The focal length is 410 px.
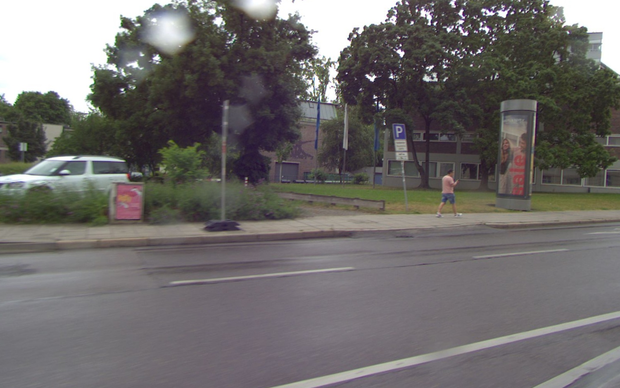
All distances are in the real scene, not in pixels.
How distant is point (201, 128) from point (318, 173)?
2119 centimetres

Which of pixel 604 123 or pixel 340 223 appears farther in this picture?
pixel 604 123

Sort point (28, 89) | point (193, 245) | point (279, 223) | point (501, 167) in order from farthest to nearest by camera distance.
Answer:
1. point (28, 89)
2. point (501, 167)
3. point (279, 223)
4. point (193, 245)

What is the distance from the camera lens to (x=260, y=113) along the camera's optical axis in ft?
65.0

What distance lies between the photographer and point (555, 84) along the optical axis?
3016cm

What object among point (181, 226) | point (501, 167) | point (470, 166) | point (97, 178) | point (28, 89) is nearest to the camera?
point (181, 226)

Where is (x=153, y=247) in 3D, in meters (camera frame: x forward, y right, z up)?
(8.58, -3.35, -1.11)

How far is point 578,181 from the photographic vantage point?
39.0 m

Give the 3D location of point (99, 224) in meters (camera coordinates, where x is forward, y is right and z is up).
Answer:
(9.56, -5.07, -0.71)

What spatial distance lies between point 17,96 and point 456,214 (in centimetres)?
8363

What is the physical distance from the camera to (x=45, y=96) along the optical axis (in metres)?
72.1

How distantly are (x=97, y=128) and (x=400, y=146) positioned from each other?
73.7 ft

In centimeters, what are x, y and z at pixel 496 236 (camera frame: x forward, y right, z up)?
(1099, 485, -106)

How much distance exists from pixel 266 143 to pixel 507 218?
1463cm

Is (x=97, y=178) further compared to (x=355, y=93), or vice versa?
(x=355, y=93)

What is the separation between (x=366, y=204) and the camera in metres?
16.0

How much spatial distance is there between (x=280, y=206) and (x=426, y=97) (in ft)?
80.0

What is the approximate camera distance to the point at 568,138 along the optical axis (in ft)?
104

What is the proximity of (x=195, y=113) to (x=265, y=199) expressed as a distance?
10.9m

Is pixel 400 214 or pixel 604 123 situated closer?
pixel 400 214

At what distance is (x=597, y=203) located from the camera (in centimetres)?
2175

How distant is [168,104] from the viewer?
19969 millimetres

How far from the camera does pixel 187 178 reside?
1377 centimetres
